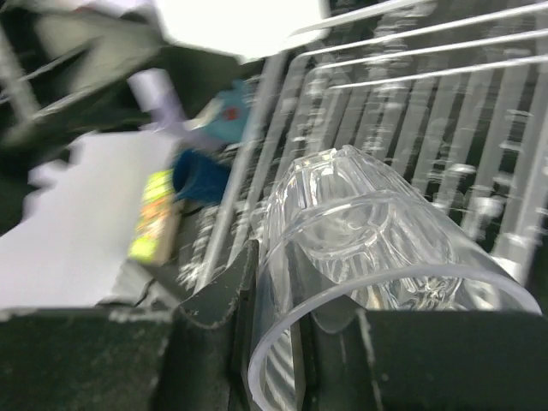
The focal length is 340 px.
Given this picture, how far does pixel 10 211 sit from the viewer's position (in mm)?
282

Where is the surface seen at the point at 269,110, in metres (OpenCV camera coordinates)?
(-0.014, -0.175, 0.593)

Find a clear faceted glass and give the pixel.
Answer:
(367, 230)

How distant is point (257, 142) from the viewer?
59.4cm

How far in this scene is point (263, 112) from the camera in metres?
0.604

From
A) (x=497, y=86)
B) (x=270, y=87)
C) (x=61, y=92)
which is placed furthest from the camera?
(x=270, y=87)

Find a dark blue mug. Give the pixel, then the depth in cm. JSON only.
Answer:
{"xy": [201, 175], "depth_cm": 56.6}

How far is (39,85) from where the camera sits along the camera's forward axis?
18.7 centimetres

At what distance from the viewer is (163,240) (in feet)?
2.284

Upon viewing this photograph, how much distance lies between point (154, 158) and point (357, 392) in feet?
2.766

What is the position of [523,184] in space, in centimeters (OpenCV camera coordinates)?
(22.8, -2.3, 30.8)

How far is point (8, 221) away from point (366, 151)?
38.6cm

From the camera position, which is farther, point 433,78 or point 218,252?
point 218,252

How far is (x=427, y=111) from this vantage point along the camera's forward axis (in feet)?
1.278

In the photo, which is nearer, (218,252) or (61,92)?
(61,92)

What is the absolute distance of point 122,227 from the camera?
0.803 m

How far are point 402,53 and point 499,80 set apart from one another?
0.132 meters

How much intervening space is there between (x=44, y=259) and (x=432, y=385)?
859 mm

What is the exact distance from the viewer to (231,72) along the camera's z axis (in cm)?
25.5
